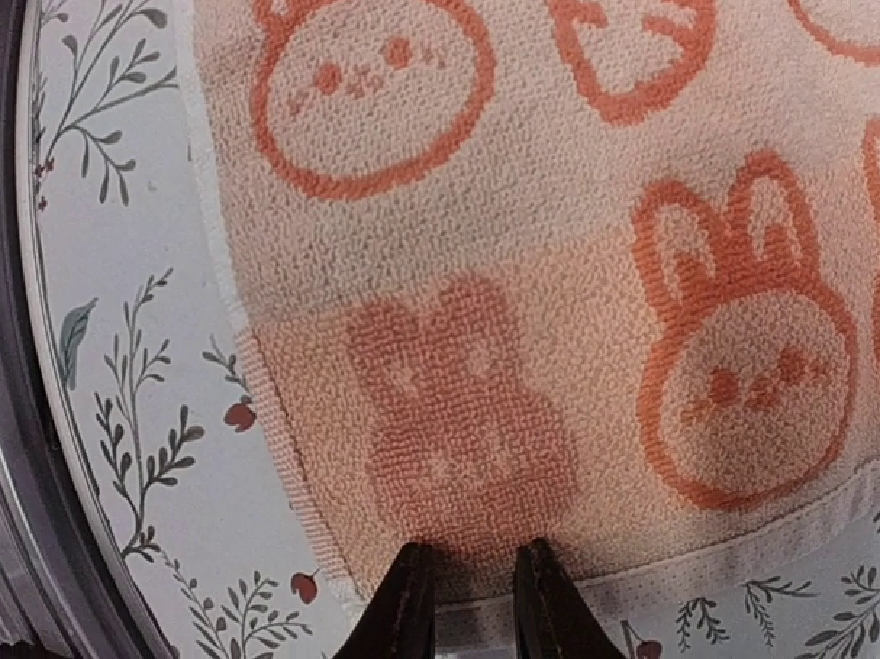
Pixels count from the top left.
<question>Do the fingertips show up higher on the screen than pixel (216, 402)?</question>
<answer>No.</answer>
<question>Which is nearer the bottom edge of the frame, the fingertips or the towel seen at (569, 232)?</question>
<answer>The fingertips are nearer the bottom of the frame than the towel seen at (569, 232).</answer>
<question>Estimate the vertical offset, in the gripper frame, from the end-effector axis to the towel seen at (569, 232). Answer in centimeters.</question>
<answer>Move 6.3 centimeters up.</answer>
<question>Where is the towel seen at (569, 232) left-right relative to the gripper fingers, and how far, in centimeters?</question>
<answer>1.7 centimeters right, more or less.</answer>
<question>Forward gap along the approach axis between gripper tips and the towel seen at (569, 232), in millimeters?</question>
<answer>It's 21 millimeters.</answer>
